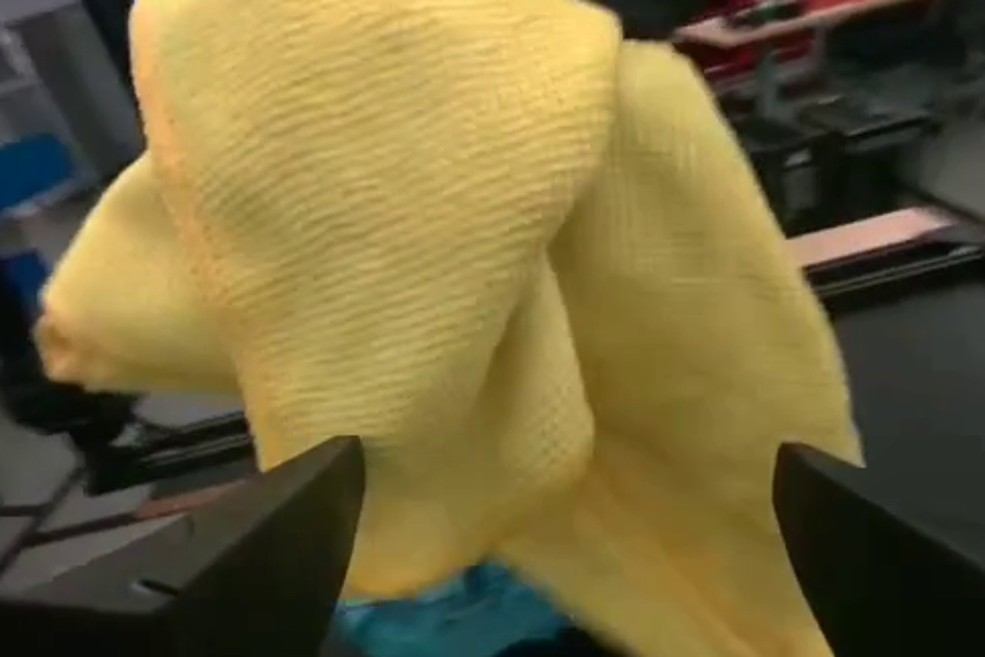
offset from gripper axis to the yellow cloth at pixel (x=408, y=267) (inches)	left by 1 and up by 1
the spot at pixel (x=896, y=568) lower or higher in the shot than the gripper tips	lower
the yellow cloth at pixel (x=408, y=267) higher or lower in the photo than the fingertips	higher
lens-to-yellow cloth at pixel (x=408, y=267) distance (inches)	4
